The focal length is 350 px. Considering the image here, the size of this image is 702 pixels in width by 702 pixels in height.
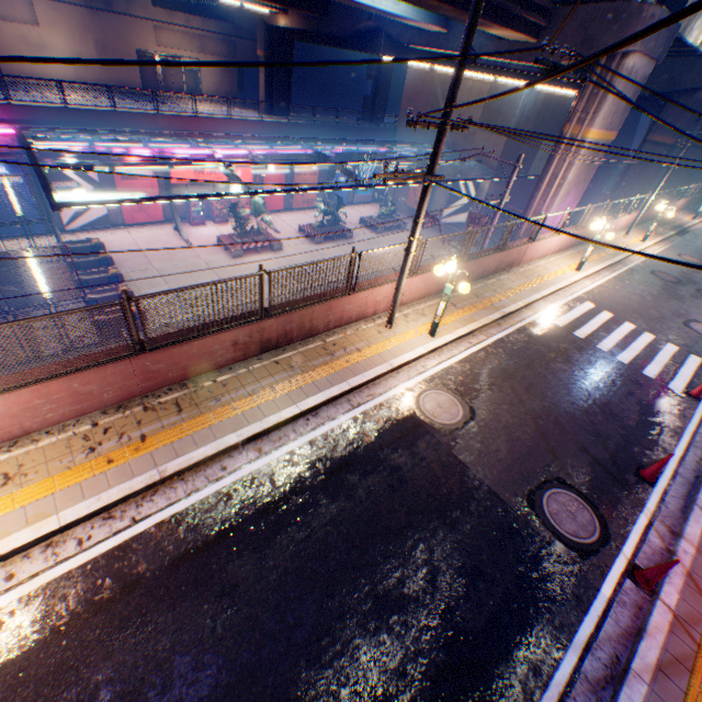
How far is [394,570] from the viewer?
5539 millimetres

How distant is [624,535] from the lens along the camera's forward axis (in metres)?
6.62

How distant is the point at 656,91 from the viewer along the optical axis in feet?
77.0

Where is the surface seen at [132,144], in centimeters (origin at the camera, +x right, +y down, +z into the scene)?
(-1097, -1036, 1759)

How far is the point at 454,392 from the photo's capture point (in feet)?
29.4

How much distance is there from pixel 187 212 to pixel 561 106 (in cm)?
3282

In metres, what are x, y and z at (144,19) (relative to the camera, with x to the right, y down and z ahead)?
(-20.32, -32.61, 34.50)

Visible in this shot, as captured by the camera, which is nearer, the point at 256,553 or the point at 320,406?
the point at 256,553

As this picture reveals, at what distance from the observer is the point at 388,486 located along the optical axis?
21.8ft

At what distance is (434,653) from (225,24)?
5443 centimetres

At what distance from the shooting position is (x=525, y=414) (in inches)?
344

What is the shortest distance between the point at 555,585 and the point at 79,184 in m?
30.2

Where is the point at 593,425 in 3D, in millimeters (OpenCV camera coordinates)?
(6105, 1861, 8820)

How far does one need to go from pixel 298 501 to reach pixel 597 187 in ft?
215

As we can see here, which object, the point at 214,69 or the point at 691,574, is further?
the point at 214,69

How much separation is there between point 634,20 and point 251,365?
1980 centimetres

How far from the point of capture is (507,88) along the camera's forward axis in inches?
1061

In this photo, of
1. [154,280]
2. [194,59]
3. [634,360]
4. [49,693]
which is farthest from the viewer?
[194,59]

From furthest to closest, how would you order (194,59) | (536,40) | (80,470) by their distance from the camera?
(194,59)
(536,40)
(80,470)

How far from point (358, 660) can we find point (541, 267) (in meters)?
16.3

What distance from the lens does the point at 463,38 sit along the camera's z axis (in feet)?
20.6

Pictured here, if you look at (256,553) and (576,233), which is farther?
(576,233)

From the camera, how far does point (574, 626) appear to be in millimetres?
5332
